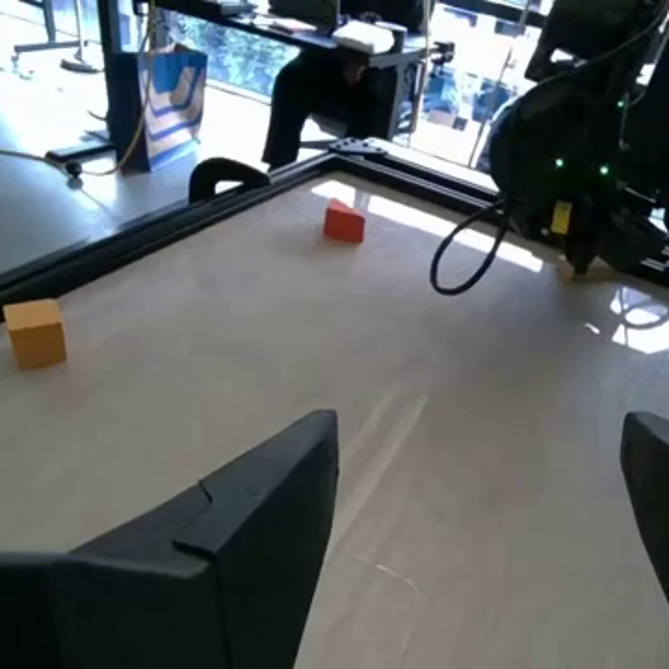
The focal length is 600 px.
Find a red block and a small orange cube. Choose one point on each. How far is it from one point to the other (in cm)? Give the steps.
Red block: at (344, 220), depth ~ 62.0 cm
Small orange cube: at (30, 316), depth ~ 38.3 cm
Gap across the image ~ 20.5 cm
Depth gap = 62.0 - 38.3 = 23.7 cm
Total distance = sqrt(gap across the image**2 + depth gap**2) = sqrt(20.5**2 + 23.7**2) = 31.3 cm
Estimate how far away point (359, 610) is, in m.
0.301
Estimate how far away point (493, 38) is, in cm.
315.3
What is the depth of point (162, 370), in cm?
41.6
